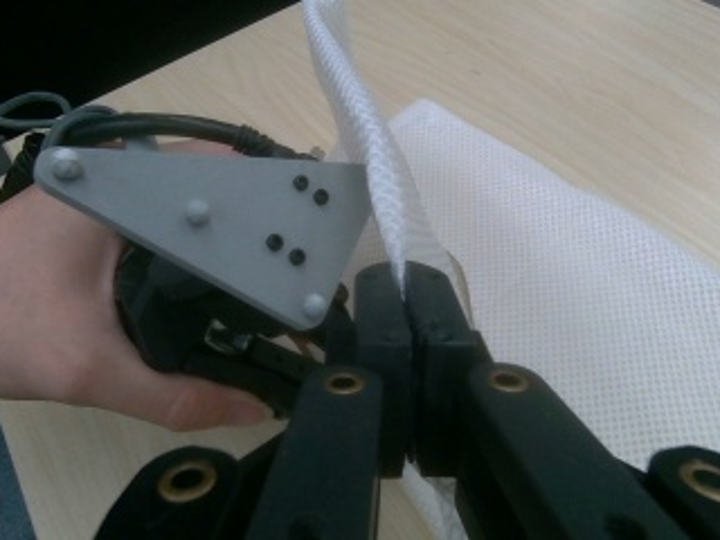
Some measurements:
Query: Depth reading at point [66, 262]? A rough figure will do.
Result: Point [66, 262] sits about 0.15m away.
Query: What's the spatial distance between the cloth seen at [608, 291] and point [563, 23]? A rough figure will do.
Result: About 0.25m apart.
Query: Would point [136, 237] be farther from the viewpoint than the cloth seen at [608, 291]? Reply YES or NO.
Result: NO
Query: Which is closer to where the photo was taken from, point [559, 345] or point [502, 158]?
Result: The nearer one is point [559, 345].
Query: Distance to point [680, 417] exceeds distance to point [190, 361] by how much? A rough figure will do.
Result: 0.08m farther.
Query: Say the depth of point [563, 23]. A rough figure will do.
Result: 0.40m from the camera.
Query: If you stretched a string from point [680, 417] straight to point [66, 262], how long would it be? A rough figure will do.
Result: They're about 0.27m apart.
